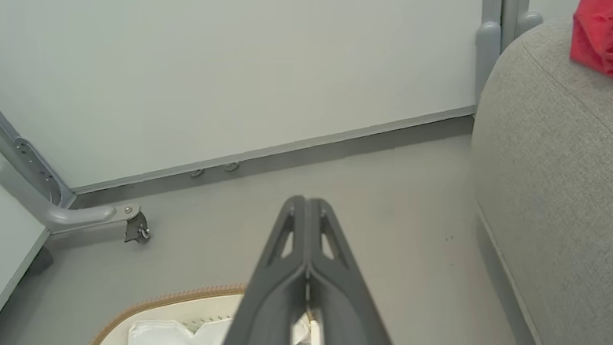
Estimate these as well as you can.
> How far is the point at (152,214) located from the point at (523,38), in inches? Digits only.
31.4
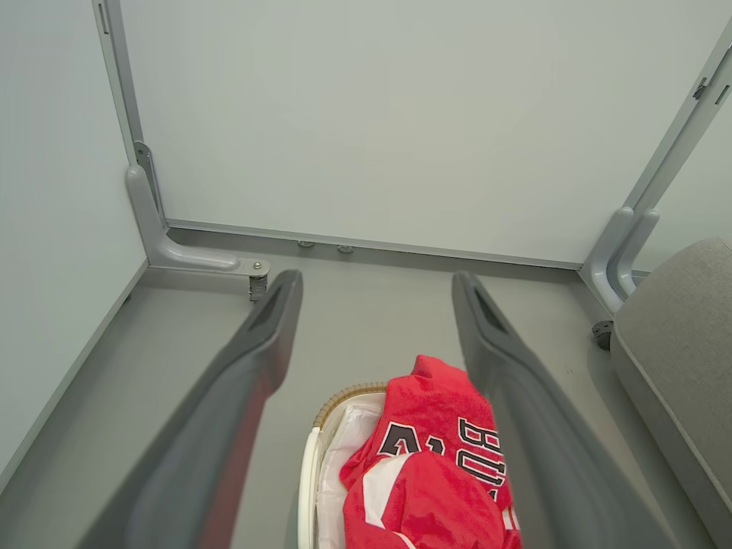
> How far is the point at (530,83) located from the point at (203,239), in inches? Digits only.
28.1
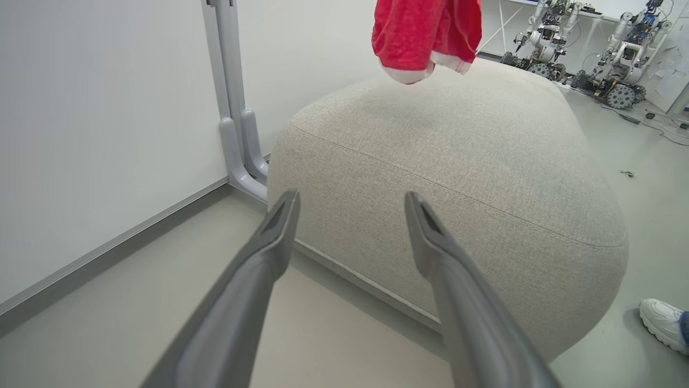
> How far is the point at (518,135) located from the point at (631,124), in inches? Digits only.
106.7
